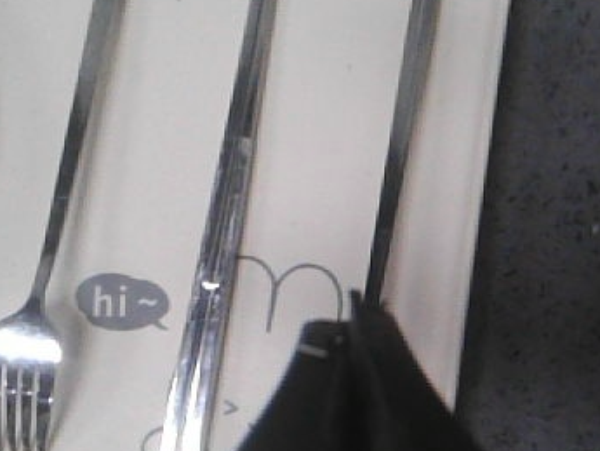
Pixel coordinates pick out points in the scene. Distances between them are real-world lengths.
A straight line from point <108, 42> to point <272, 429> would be 234 millimetres long.
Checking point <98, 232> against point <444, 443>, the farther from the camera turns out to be point <98, 232>.
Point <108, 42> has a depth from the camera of 296 millimetres.
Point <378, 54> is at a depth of 285 millimetres.
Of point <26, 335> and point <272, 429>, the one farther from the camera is point <26, 335>.
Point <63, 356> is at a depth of 294 millimetres.
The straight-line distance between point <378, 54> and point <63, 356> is 145 millimetres.
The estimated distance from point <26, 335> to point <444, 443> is 225 millimetres.
